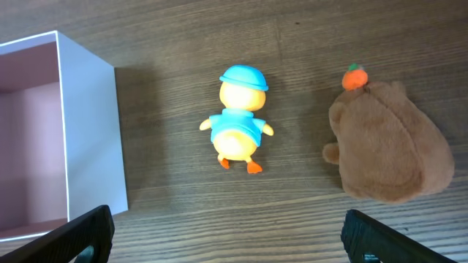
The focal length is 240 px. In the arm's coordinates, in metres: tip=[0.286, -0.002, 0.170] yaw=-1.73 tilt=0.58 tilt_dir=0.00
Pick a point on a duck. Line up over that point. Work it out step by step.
Duck: pixel (238, 128)
Spot straight below the gripper: (249, 183)
Gap right in the picture ≈ -0.009 m
Gap up in the picture ≈ 0.056 m
Picture right, in the arm's axes = (cos(yaw), sin(yaw)) = (cos(-1.73), sin(-1.73)) = (-0.159, -0.987)
Picture up, in the arm's axes = (-sin(yaw), cos(yaw)) = (0.987, -0.159)
Move = gap right × picture right + gap up × picture up = -0.009 × (-0.159, -0.987) + 0.056 × (0.987, -0.159) = (0.057, 0.000) m
Goal = tip + move = (0.286, -0.002) + (0.057, 0.000) = (0.343, -0.002) m
Distance to move = √(0.057² + 0.000²) = 0.057 m
Lined up to begin with (within 0.02 m)? 0.057 ≥ 0.02, so no
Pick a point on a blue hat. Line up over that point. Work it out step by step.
Blue hat: pixel (243, 75)
Spot straight below the gripper: (249, 183)
Gap right in the picture ≈ -0.004 m
Gap up in the picture ≈ 0.113 m
Picture right, in the arm's axes = (cos(yaw), sin(yaw)) = (cos(-1.73), sin(-1.73)) = (-0.159, -0.987)
Picture up, in the arm's axes = (-sin(yaw), cos(yaw)) = (0.987, -0.159)
Move = gap right × picture right + gap up × picture up = -0.004 × (-0.159, -0.987) + 0.113 × (0.987, -0.159) = (0.112, -0.014) m
Goal = tip + move = (0.286, -0.002) + (0.112, -0.014) = (0.398, -0.016) m
Distance to move = √(0.112² + (-0.014)²) = 0.113 m
Lined up to begin with (within 0.02 m)? 0.113 ≥ 0.02, so no
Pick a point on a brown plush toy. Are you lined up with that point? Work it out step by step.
Brown plush toy: pixel (390, 153)
Spot straight below the gripper: (249, 183)
Gap right in the picture ≈ 0.114 m
Gap up in the picture ≈ 0.030 m
Picture right, in the arm's axes = (cos(yaw), sin(yaw)) = (cos(-1.73), sin(-1.73)) = (-0.159, -0.987)
Picture up, in the arm's axes = (-sin(yaw), cos(yaw)) = (0.987, -0.159)
Move = gap right × picture right + gap up × picture up = 0.114 × (-0.159, -0.987) + 0.030 × (0.987, -0.159) = (0.011, -0.117) m
Goal = tip + move = (0.286, -0.002) + (0.011, -0.117) = (0.297, -0.119) m
Distance to move = √(0.011² + (-0.117)²) = 0.118 m
Lined up (within 0.02 m)? 0.118 ≥ 0.02, so no
